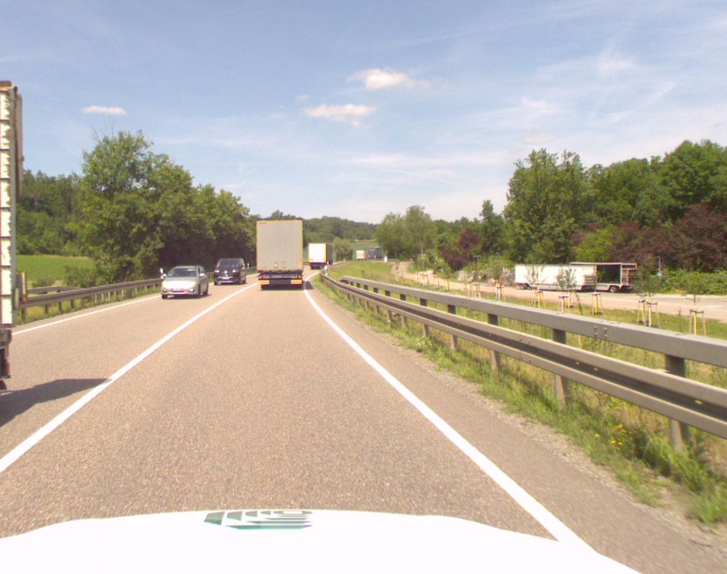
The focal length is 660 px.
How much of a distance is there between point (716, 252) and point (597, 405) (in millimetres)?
81884

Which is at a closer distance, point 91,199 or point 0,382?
point 0,382

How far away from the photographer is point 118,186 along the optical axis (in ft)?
167

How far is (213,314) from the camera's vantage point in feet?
65.0

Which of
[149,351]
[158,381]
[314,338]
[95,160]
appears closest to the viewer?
[158,381]

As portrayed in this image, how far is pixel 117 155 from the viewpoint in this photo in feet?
169

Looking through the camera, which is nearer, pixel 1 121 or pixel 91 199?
pixel 1 121

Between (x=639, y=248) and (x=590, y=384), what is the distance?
86229 mm

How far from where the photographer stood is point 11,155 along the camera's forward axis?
703 cm

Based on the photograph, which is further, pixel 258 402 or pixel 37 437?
pixel 258 402

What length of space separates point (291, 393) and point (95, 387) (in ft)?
8.25

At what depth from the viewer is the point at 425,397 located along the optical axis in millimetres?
7837

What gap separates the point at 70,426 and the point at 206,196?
67.2 m

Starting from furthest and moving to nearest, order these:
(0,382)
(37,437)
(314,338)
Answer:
(314,338), (0,382), (37,437)

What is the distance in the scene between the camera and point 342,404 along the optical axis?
726cm

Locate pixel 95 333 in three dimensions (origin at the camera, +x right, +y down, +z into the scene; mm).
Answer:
(-6181, 1068, 14373)

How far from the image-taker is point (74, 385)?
26.2 feet

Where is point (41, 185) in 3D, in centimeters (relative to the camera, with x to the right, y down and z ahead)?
(-388, -119, 734)

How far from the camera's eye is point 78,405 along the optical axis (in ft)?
22.6

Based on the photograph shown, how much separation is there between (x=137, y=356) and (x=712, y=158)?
90416 mm

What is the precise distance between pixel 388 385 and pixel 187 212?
47.0 metres

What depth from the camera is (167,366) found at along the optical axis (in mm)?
9653

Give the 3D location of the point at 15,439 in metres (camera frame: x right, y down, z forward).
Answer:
(-3.10, 1.34, 5.48)
